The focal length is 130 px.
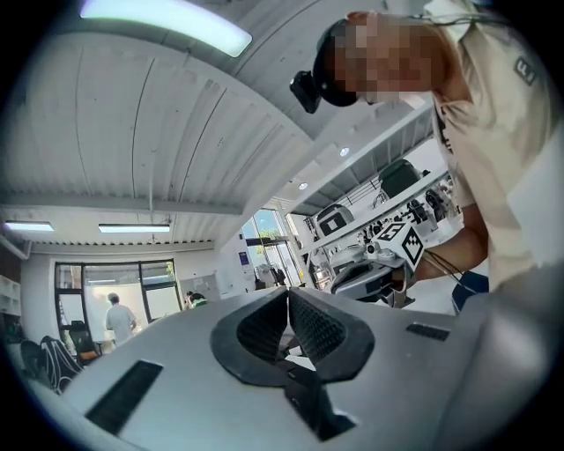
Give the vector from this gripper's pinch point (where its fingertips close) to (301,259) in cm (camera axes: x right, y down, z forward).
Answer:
(14.7, 25.7, 104.6)

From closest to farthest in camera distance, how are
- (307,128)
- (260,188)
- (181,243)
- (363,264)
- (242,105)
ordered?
(363,264), (242,105), (307,128), (260,188), (181,243)

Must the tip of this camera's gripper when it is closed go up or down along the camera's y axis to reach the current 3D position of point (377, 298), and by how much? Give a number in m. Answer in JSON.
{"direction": "down", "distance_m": 0.086}

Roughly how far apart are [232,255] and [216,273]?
2.711 ft

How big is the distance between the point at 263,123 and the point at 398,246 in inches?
69.24

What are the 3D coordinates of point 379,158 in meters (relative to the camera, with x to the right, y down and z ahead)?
(0.867, -0.609, 0.992)

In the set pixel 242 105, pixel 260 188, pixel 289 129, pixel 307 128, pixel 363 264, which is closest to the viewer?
pixel 363 264

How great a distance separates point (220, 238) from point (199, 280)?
124.1cm

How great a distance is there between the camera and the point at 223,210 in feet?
8.02

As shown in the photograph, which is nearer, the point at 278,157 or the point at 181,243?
the point at 278,157

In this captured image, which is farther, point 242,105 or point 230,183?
point 230,183

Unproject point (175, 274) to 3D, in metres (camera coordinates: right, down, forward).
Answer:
(-2.796, 1.286, 2.754)

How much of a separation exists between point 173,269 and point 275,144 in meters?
3.92

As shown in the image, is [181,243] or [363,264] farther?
[181,243]

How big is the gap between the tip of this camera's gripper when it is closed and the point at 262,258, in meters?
5.19

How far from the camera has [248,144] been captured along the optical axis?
155.3 centimetres

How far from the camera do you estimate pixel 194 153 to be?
1327mm

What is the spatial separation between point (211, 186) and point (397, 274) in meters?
2.34

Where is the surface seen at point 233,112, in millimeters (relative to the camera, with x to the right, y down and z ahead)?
(-537, -1179, 1098)

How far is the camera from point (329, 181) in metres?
1.01

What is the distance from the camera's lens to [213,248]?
3.79 metres

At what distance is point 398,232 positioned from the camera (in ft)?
0.66

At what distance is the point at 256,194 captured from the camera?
2401 millimetres

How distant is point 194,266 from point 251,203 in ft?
8.14

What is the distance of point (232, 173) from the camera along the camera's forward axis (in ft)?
6.17

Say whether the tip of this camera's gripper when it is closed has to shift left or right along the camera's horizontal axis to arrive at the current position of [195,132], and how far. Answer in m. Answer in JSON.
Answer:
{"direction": "left", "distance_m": 0.973}

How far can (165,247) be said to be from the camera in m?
2.77
